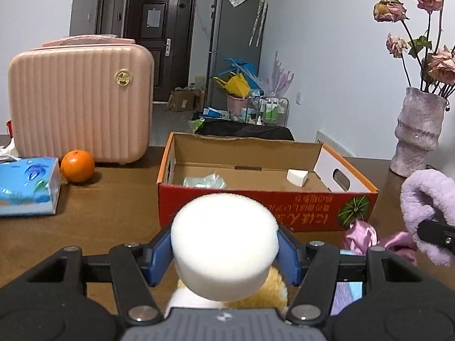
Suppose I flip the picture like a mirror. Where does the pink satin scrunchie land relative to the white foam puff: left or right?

left

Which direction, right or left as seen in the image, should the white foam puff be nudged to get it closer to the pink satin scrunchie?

right

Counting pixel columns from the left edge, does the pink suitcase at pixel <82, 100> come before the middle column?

yes

